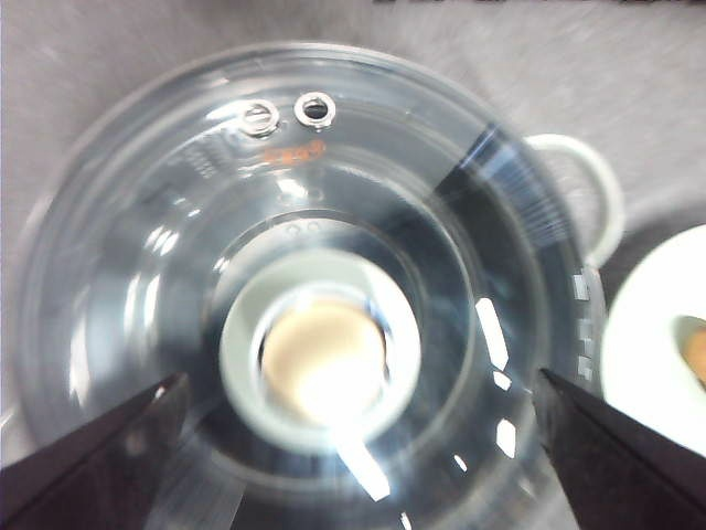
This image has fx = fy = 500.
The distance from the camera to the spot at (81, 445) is 9 cm.
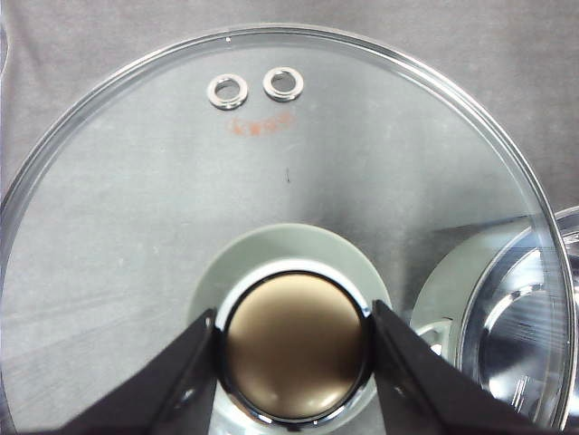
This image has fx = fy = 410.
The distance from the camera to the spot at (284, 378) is 11 cm.
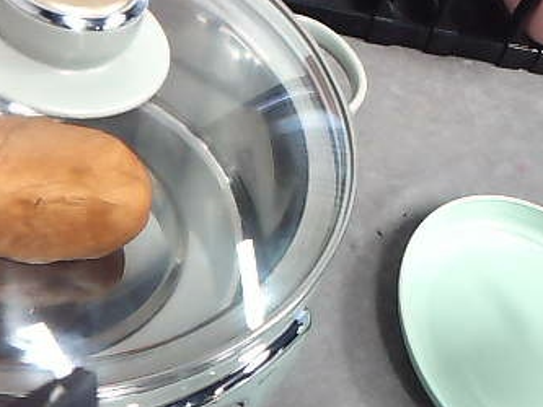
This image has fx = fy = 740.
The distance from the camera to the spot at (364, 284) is 46 cm.
